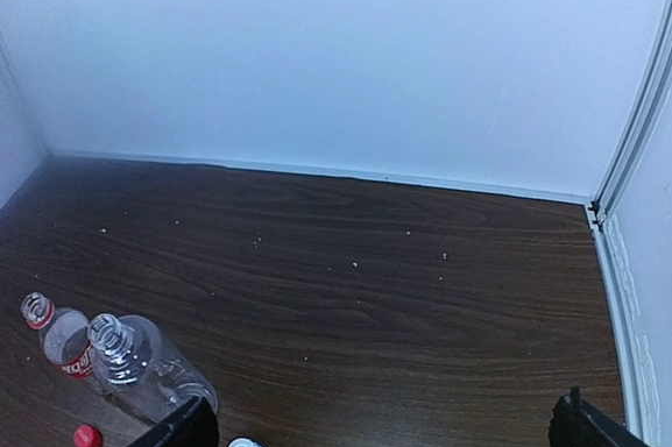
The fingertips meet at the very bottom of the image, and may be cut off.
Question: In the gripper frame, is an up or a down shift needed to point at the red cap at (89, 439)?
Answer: Down

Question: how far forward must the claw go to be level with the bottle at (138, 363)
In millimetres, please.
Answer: 112 mm

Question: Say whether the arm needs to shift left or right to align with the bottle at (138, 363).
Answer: Left

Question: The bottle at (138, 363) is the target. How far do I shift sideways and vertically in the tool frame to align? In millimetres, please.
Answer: Left 178 mm; down 108 mm

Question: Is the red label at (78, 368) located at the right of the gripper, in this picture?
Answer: No

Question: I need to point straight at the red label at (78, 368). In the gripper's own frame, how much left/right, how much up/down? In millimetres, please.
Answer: Left 292 mm; down 163 mm

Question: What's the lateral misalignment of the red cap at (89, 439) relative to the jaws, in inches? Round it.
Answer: Left 12 in

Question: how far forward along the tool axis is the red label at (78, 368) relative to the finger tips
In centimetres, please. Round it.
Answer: 14 cm

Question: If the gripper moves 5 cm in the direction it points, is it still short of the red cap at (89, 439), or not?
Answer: Yes

